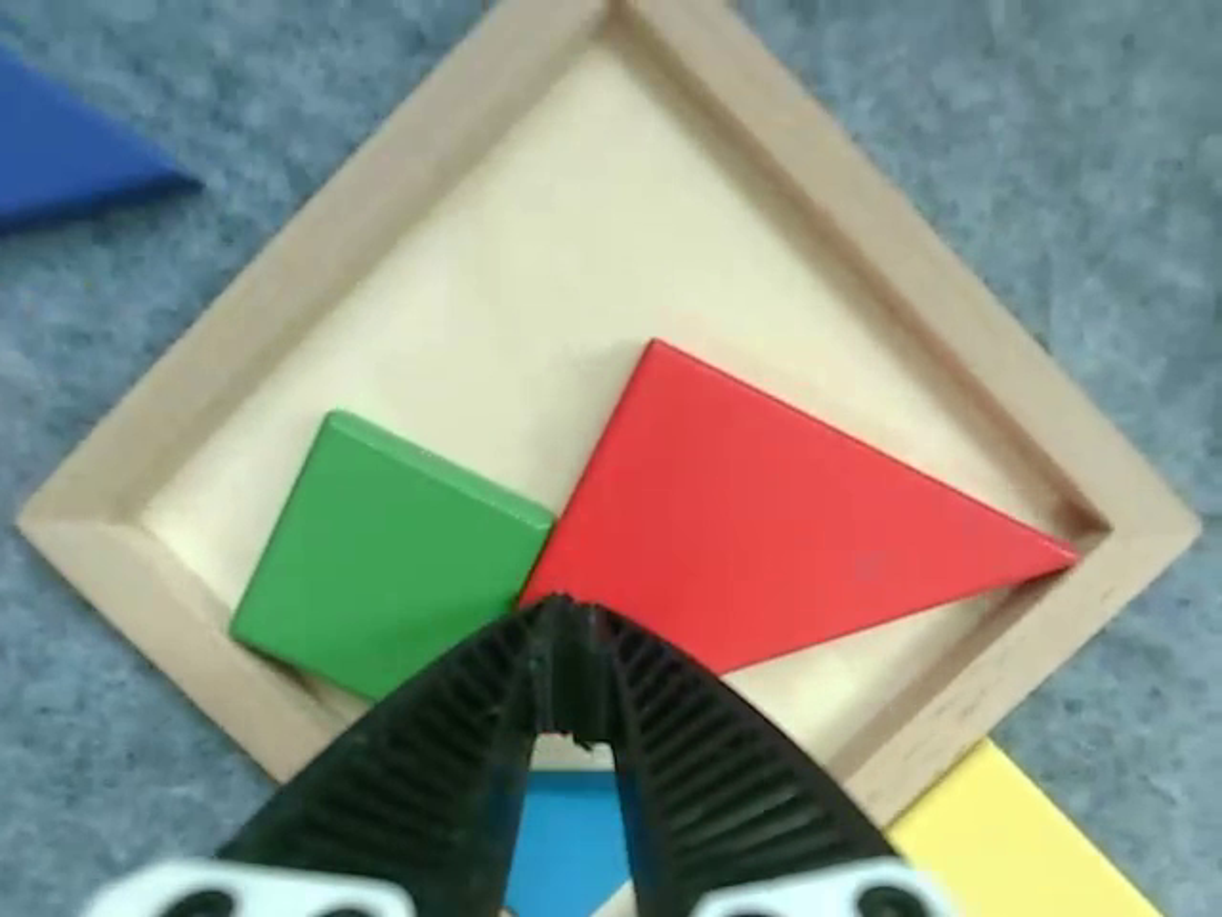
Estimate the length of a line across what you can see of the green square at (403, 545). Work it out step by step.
Actual size ≈ 3.6 cm
Edge pixels: (337, 685), (444, 459)
Size in pixels = √((444 − 337)² + (685 − 459)²) = 250 px
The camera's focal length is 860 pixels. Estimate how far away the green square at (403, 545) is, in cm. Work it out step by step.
Distance = focal length × actual size ÷ size in pixels = 860 × 3.6 ÷ 250 = 12.4 cm
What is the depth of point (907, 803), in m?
0.127
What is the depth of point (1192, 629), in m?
0.133
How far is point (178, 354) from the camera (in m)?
0.120
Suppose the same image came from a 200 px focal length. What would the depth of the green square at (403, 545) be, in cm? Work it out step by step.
Distance = focal length × actual size ÷ size in pixels = 200 × 3.6 ÷ 250 = 2.9 cm
